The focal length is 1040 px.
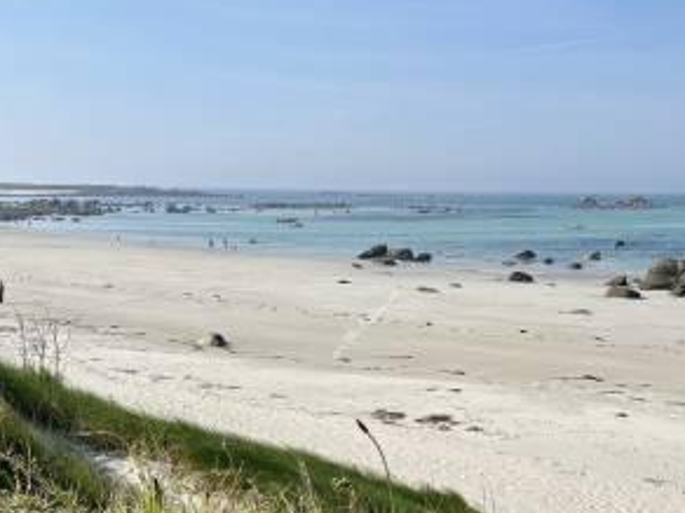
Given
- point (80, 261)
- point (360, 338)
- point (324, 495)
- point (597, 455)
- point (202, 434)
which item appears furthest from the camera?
point (80, 261)

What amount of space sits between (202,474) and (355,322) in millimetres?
20195

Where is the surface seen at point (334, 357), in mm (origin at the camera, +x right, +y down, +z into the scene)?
(-171, 2208, 22669)

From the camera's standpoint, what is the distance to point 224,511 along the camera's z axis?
4799 mm

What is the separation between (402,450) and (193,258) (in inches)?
1476

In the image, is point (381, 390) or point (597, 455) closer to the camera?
point (597, 455)

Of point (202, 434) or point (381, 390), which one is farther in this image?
point (381, 390)

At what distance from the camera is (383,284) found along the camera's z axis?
132 ft

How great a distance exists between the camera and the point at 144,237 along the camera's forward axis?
69.0 meters

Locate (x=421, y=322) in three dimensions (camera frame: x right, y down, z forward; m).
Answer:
(2.20, 1.84, 28.93)

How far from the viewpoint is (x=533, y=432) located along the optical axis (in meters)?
15.2

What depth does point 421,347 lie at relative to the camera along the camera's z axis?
24.2 m

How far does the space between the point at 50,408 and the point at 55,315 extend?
18.7 meters

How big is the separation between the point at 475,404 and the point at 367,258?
1419 inches

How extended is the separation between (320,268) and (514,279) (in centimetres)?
961

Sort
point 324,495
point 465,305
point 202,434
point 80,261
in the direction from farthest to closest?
point 80,261 > point 465,305 > point 202,434 > point 324,495

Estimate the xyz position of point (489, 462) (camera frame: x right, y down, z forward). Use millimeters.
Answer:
(1873, 2639, 13063)

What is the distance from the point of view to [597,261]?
5476cm

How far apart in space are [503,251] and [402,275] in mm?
18490

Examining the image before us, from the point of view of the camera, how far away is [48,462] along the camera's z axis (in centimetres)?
774

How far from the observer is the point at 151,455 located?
921 centimetres

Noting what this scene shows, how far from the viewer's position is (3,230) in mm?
70691

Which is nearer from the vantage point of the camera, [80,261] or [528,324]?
[528,324]
